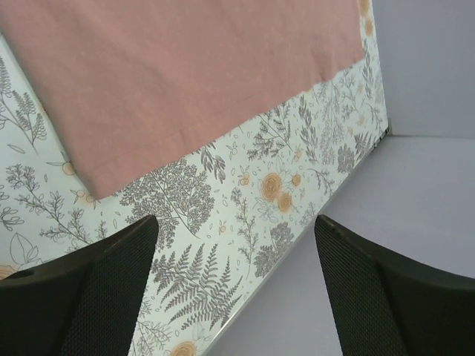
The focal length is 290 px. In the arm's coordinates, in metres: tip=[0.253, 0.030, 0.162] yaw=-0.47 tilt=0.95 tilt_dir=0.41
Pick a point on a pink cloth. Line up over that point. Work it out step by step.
Pink cloth: pixel (141, 81)
Where the gripper would land: (124, 177)
Gap right in the picture ≈ 0.022 m
Gap up in the picture ≈ 0.085 m
Picture right, in the arm's axes = (cos(yaw), sin(yaw)) = (cos(-0.47), sin(-0.47)) = (0.892, -0.453)
Picture up, in the arm's axes = (-sin(yaw), cos(yaw)) = (0.453, 0.892)
Move = gap right × picture right + gap up × picture up = 0.022 × (0.892, -0.453) + 0.085 × (0.453, 0.892) = (0.058, 0.066) m
Goal = tip + move = (0.253, 0.030) + (0.058, 0.066) = (0.311, 0.096) m
Distance to move = √(0.058² + 0.066²) = 0.088 m
Already lined up (within 0.02 m)? 0.088 ≥ 0.02, so no
